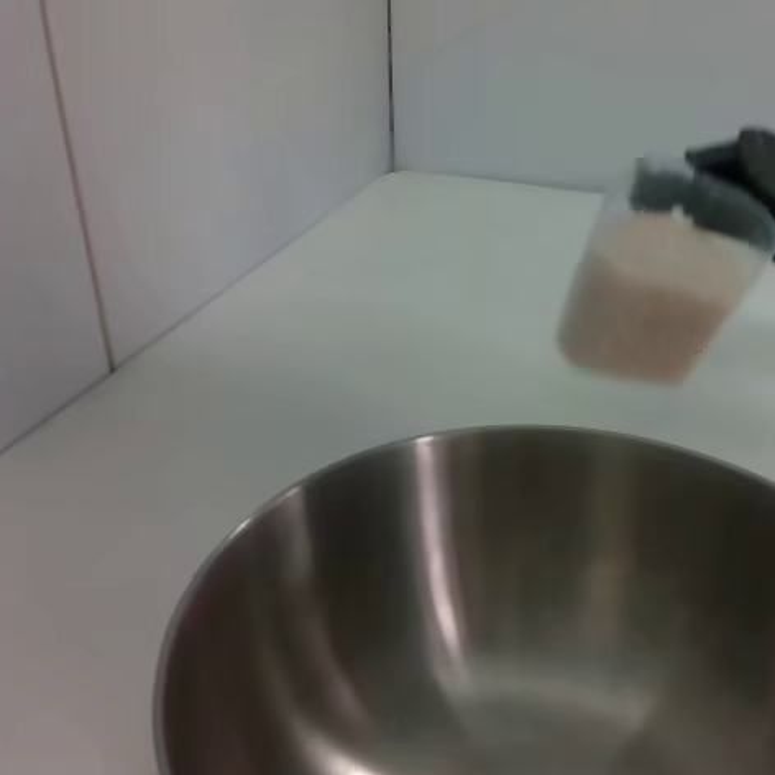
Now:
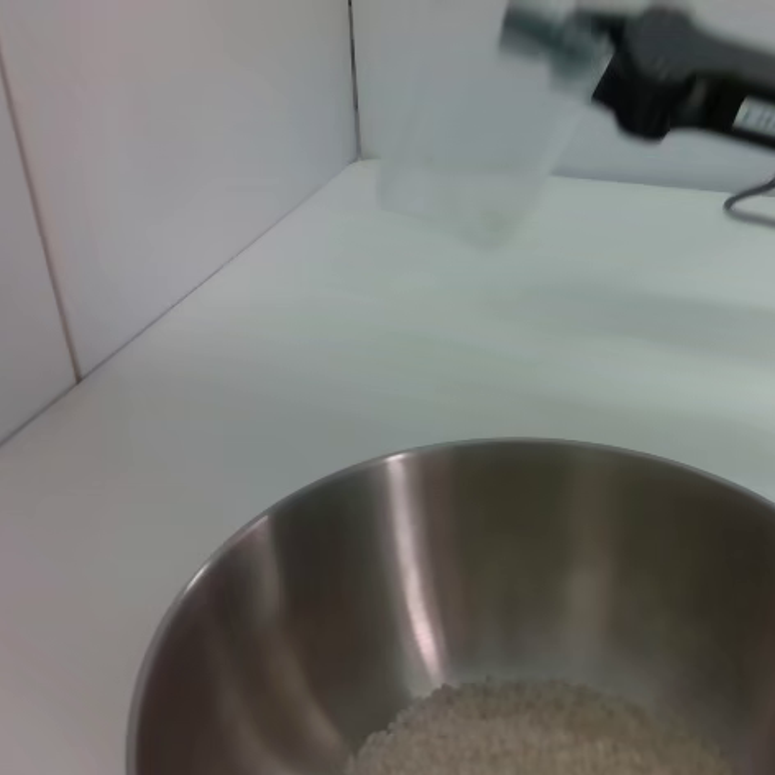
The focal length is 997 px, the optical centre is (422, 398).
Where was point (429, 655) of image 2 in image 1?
[450, 636]
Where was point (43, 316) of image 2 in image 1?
[85, 302]
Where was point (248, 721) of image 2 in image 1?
[276, 681]
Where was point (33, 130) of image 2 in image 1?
[87, 122]
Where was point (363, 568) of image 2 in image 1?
[390, 545]
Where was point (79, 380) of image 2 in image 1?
[113, 370]
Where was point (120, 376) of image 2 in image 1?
[154, 367]
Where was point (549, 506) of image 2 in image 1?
[572, 494]
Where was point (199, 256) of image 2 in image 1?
[234, 257]
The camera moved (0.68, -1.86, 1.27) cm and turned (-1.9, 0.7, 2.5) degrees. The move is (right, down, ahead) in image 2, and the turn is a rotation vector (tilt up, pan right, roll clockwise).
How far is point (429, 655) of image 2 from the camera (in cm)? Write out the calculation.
Same point in image 1: (450, 636)
Lens distortion: small
With the camera's turn undone = (450, 636) rotated by (1.9, -0.7, -2.5) degrees = (447, 600)
Disparity in y = 600 - 655 = -55 px
Pixels from centre = 600 - 398 = 202 px
Depth = (focal length · move down - pixels from centre · move ahead) / disparity = (997 · (-1.86) - 202 · 1.27) / (-55) = (-1854.42 - 256.54) / (-55) = -2110.96 / (-55) = 38.4 cm
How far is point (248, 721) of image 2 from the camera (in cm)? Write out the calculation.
Same point in image 1: (276, 681)
Lens distortion: small
With the camera's turn undone = (276, 681) rotated by (1.9, -0.7, -2.5) degrees = (277, 652)
Disparity in y = 652 - 721 = -69 px
Pixels from centre = 652 - 398 = 254 px
Depth = (focal length · move down - pixels from centre · move ahead) / disparity = (997 · (-1.86) - 254 · 1.27) / (-69) = (-1854.42 - 322.58) / (-69) = -2177 / (-69) = 31.6 cm
